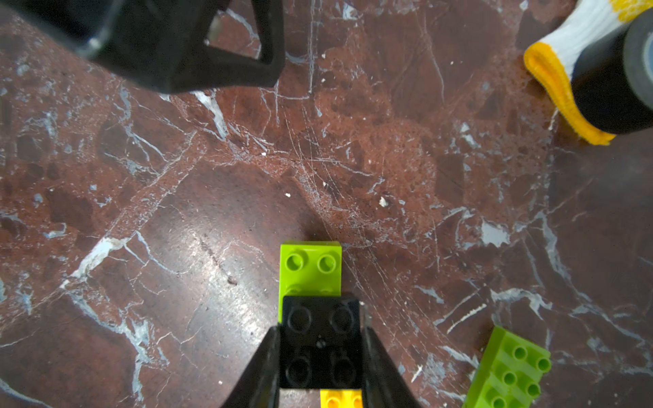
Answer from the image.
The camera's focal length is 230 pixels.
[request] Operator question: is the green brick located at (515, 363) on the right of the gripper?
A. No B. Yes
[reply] B
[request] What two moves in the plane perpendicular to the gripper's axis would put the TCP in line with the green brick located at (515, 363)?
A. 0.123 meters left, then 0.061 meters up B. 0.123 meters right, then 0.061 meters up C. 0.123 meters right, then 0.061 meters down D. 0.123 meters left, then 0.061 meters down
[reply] C
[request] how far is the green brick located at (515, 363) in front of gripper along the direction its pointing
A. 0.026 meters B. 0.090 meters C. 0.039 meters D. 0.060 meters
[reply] A
